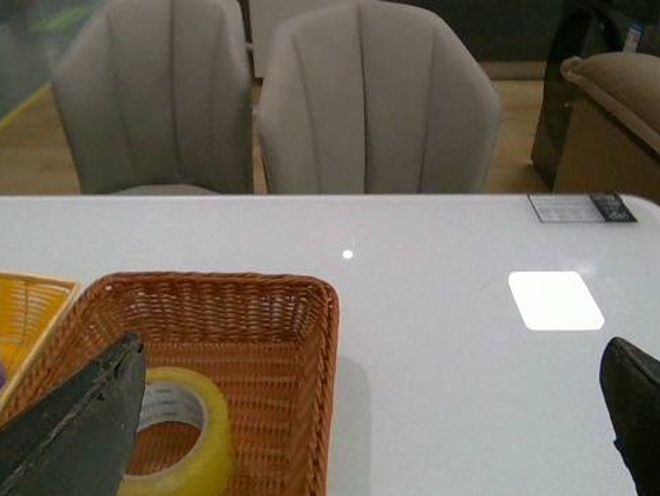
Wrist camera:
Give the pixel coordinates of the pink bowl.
This photo doesn't show any pink bowl.

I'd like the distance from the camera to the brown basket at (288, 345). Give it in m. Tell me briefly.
About 0.539 metres.

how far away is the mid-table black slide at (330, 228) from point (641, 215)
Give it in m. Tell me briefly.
I can't spot any mid-table black slide.

